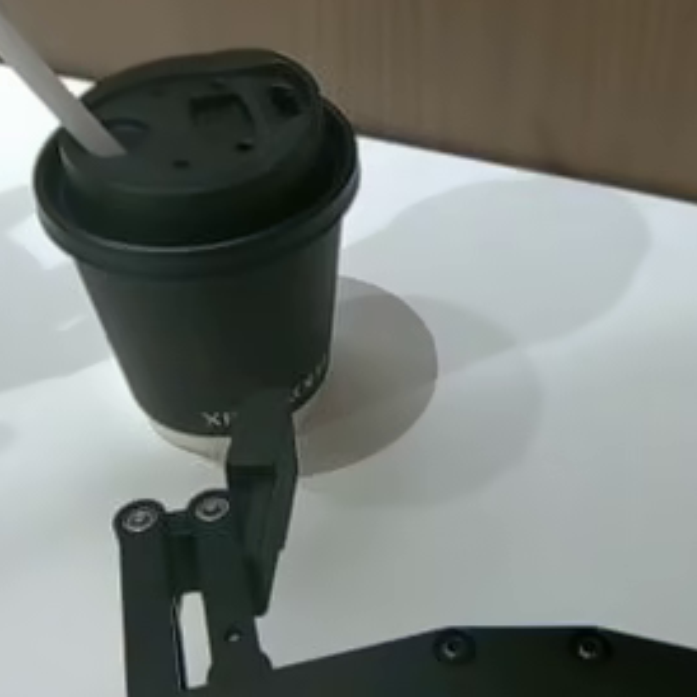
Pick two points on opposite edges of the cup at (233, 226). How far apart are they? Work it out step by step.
Actual size: about 8.1 cm
Edge pixels: (92, 303), (356, 161)
Apparent size = sqrt((356 - 92)^2 + (303 - 161)^2) = 300 px
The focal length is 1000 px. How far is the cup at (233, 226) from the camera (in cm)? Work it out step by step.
Distance = focal length * actual size / apparent size = 1000 * 8.1 / 300 = 27.0 cm
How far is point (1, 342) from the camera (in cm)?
36.4
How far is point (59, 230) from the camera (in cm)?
25.4
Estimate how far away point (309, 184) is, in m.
0.27
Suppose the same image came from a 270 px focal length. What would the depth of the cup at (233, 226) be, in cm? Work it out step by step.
Distance = focal length * actual size / apparent size = 270 * 8.1 / 300 = 7.3 cm
